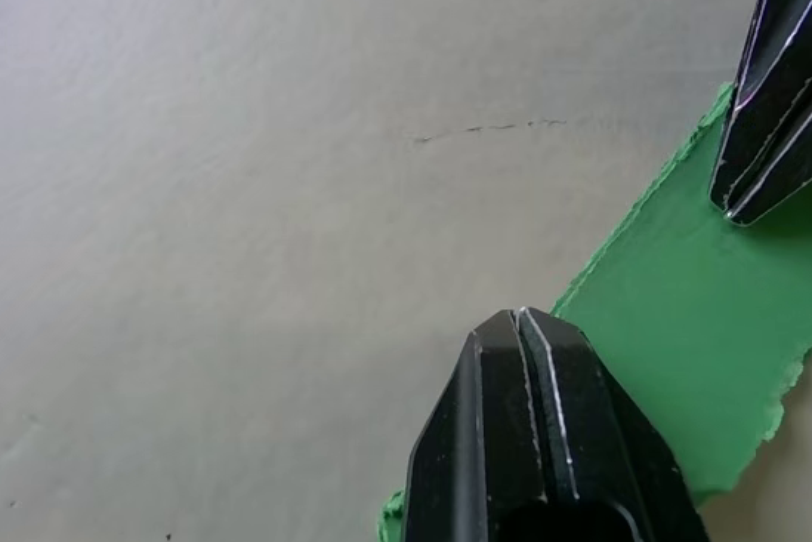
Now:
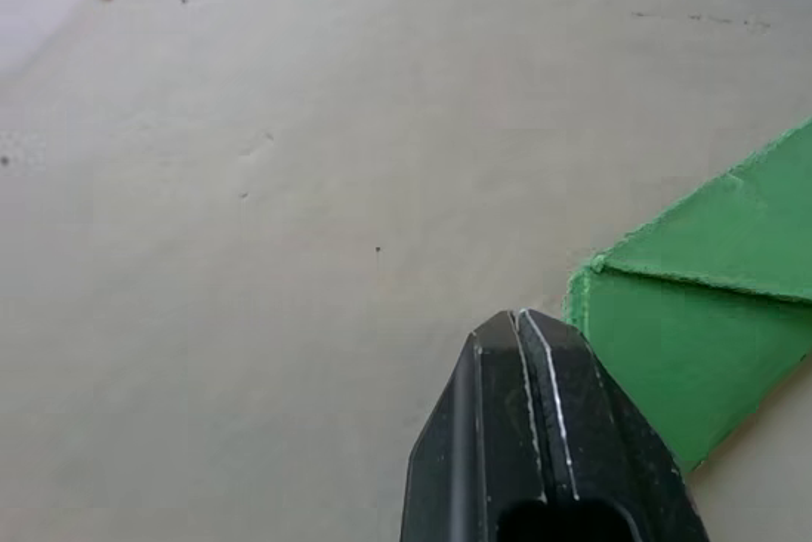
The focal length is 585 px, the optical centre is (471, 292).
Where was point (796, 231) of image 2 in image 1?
hidden
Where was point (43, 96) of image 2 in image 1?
out of view
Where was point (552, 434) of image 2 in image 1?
on the gripper
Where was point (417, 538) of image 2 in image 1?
on the gripper
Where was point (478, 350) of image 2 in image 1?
on the gripper
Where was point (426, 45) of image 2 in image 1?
[185, 255]
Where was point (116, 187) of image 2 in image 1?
out of view
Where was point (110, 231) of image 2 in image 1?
out of view
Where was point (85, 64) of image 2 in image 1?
out of view
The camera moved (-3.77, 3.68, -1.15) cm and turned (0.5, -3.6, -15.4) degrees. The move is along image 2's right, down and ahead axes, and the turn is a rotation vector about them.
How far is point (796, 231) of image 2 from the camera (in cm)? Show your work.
Same point in image 1: hidden, so can't triangulate
Estimated depth ≈ 11.5 cm
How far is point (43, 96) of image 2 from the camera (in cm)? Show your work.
Same point in image 1: out of view, so can't triangulate
Estimated depth ≈ 12.6 cm
